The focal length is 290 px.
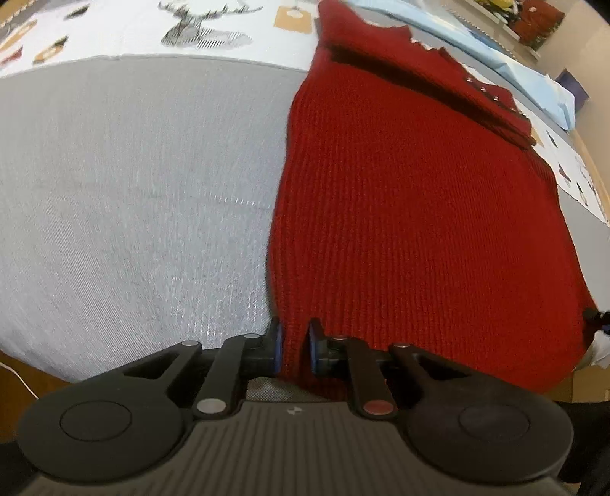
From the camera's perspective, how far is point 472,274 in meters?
0.212

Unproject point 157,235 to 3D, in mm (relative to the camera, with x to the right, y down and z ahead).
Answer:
(-98, -15, 182)

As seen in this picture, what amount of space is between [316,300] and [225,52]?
12.27 inches

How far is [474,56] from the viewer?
0.557 metres

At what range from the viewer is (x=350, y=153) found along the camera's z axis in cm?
22.9

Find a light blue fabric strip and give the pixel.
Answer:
(532, 84)

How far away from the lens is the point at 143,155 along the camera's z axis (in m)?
0.202

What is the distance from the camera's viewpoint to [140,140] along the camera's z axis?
0.206 m

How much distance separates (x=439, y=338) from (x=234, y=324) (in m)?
0.144

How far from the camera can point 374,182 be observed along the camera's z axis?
22.1 cm

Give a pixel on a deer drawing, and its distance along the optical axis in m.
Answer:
[185, 29], 0.283 m

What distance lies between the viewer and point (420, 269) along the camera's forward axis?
0.200 meters

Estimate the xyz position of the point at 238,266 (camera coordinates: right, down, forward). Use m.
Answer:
(-0.040, 0.007, 0.189)

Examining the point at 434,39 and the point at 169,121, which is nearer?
the point at 169,121

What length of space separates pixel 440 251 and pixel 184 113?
0.839ft

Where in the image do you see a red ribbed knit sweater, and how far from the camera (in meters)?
(419, 213), 0.221 meters

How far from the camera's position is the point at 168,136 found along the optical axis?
0.701 ft

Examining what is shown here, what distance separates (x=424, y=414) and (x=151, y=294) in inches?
6.63

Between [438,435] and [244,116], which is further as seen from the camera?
[244,116]

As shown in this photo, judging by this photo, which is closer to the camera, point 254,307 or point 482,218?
point 254,307

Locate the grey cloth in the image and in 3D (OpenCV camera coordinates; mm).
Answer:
(126, 183), at (-134, -57, 189)
